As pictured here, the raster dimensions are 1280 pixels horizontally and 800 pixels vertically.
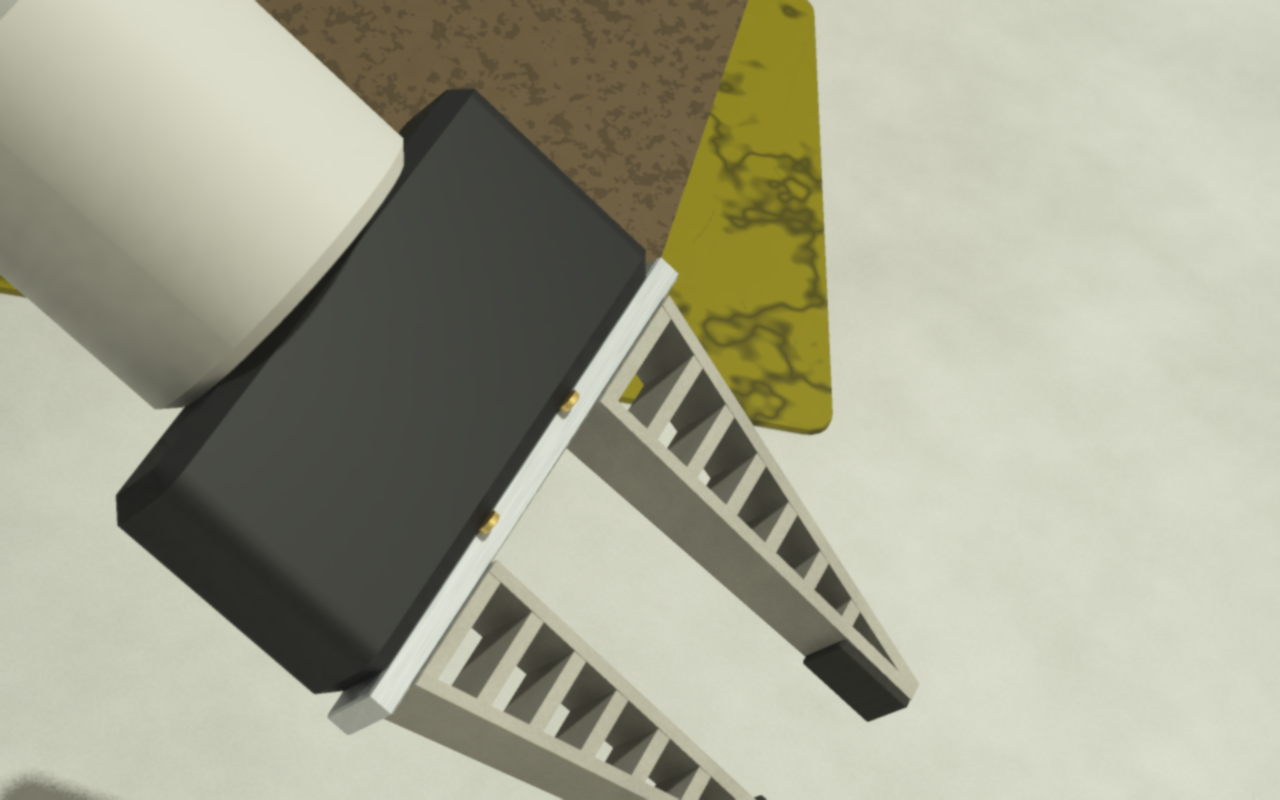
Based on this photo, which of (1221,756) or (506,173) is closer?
(506,173)

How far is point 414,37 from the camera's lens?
741 millimetres

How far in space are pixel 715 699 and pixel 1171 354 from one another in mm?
224

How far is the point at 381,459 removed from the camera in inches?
20.36

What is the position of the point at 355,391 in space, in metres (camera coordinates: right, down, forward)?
(-0.053, -0.002, 0.519)

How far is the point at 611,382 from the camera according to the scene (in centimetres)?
55.8

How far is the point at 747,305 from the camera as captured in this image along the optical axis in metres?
0.850

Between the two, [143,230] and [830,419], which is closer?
[143,230]

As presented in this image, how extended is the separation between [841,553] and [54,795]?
237 millimetres

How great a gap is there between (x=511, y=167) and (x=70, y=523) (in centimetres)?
23.1

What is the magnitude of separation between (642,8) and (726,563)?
204mm

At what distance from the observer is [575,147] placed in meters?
0.761

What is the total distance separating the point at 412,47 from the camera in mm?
743

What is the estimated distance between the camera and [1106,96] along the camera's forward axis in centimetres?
97.0

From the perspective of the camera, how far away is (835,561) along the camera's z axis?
578 millimetres

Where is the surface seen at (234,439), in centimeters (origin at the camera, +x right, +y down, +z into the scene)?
(-7.3, 0.7, 50.1)

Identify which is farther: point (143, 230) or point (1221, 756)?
point (1221, 756)

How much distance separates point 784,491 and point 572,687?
6.6 cm

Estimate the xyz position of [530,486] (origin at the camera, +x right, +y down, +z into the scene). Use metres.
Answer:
(-0.021, 0.017, 0.540)

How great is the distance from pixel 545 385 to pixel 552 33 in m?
0.212

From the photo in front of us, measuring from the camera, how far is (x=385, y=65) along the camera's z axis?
749 mm

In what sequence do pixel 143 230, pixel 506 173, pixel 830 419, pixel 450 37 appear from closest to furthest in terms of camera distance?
1. pixel 143 230
2. pixel 506 173
3. pixel 450 37
4. pixel 830 419

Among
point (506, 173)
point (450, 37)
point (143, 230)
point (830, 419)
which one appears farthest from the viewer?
point (830, 419)
